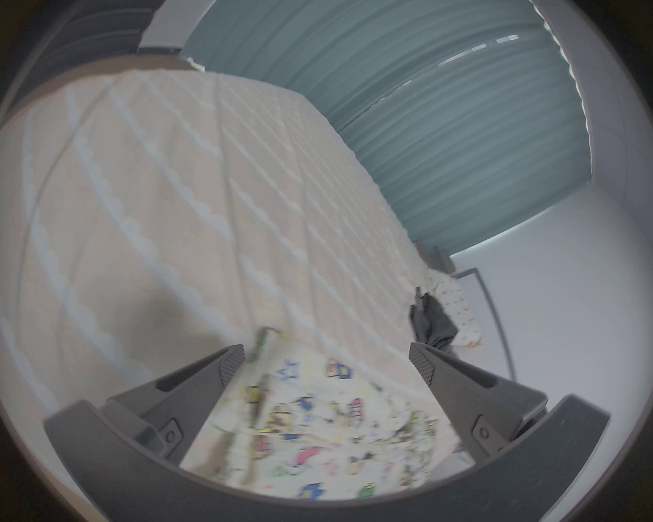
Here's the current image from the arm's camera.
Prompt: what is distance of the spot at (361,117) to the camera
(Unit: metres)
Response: Approximately 1.038 metres.

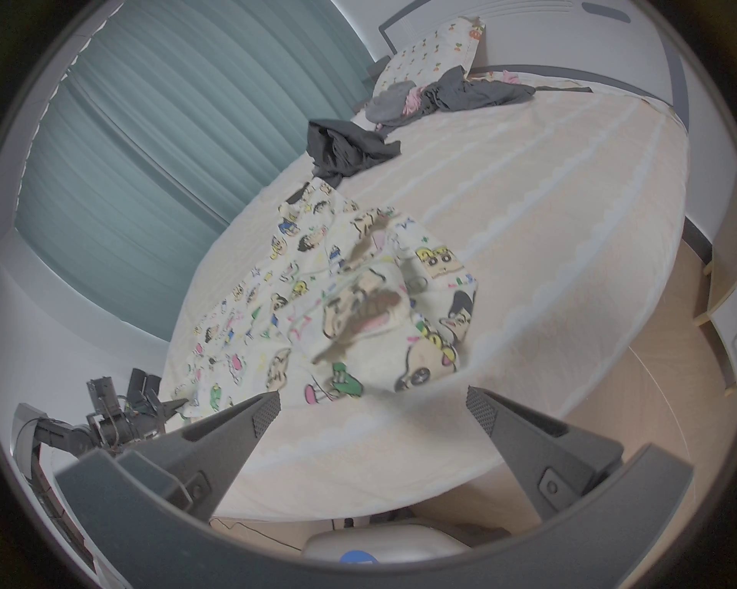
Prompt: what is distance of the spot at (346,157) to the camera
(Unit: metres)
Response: Approximately 0.353 metres.

